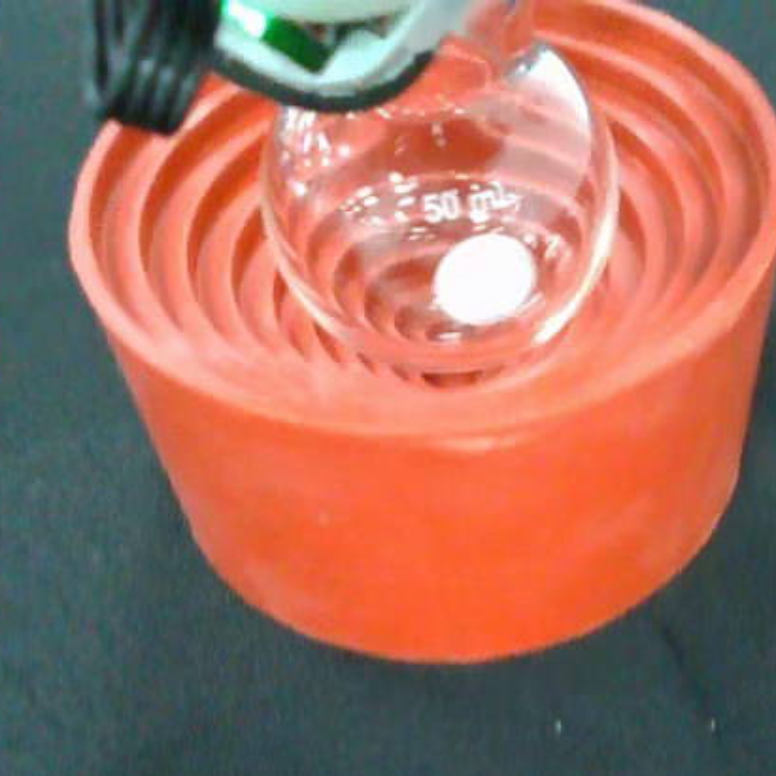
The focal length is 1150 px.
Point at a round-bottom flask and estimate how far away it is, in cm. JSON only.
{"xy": [440, 221], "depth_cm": 14.5}
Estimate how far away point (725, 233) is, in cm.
15.3
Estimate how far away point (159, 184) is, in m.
0.16
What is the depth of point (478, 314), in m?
0.14
